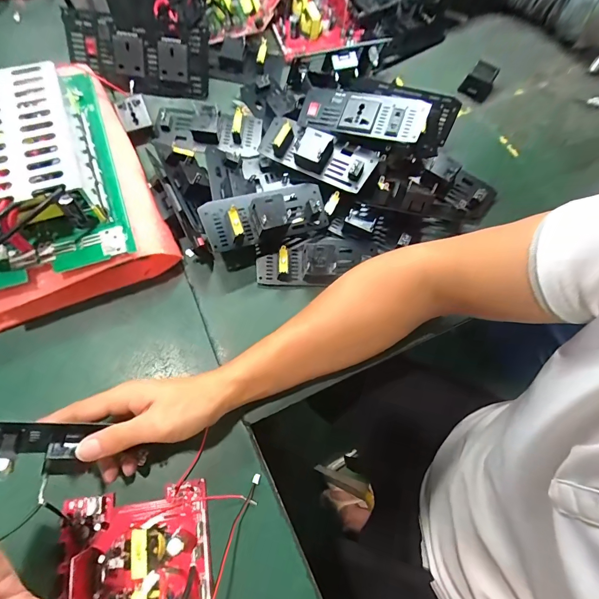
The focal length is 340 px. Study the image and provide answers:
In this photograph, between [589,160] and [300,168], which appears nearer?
[300,168]

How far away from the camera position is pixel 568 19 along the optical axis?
550 mm

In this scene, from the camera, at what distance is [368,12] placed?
52.9cm

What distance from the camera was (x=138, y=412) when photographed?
10.48 inches

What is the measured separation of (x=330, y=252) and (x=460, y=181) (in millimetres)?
216

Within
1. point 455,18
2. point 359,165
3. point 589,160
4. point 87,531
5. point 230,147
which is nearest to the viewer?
point 87,531

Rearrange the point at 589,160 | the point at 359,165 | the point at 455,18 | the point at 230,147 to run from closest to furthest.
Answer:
the point at 359,165 → the point at 230,147 → the point at 589,160 → the point at 455,18

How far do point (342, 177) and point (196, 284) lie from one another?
8.38 inches

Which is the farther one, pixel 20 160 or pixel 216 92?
pixel 216 92

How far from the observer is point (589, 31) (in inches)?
21.23

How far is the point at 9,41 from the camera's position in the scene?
51.8 centimetres

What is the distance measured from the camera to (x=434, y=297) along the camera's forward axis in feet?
1.06

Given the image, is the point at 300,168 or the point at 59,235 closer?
the point at 59,235

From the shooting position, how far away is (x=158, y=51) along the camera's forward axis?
17.95 inches

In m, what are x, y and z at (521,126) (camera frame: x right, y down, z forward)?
(0.316, -0.247, 0.531)

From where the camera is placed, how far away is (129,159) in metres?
0.39

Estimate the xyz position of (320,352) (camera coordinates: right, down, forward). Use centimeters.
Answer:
(1.8, 5.2, 32.6)

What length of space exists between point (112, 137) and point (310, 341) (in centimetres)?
33.2

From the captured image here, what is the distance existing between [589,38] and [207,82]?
0.55m

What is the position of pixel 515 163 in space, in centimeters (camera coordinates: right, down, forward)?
(29.5, -18.5, 50.5)

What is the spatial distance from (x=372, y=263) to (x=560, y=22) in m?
0.53

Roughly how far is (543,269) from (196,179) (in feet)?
1.09

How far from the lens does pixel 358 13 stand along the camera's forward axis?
1.740ft
